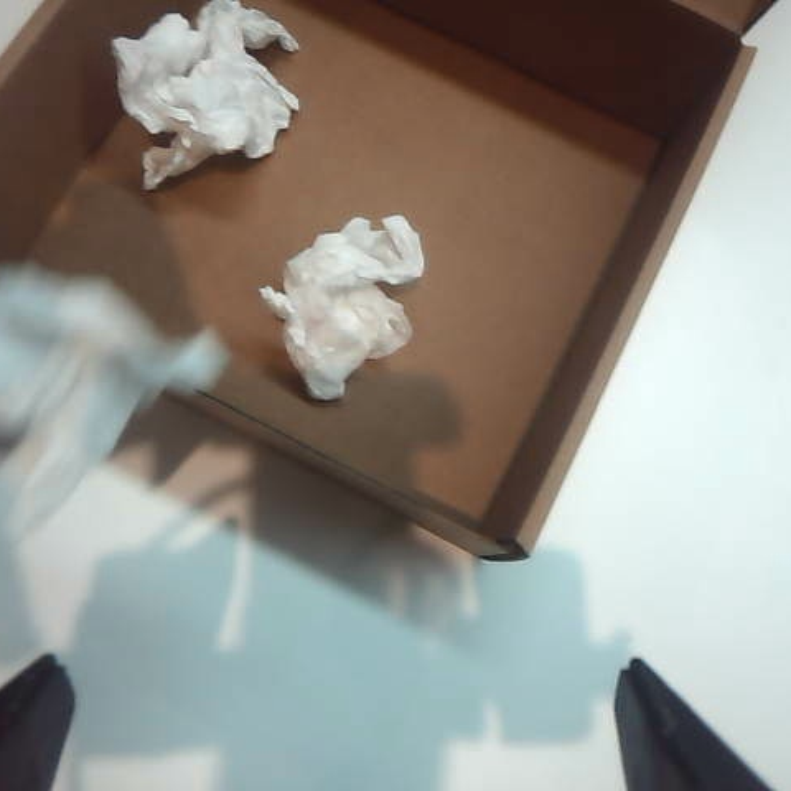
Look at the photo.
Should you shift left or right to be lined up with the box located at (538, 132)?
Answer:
It's right for the box located at (538, 132).
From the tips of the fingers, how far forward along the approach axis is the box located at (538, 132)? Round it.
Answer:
Roughly 0.25 metres ahead of the tips.
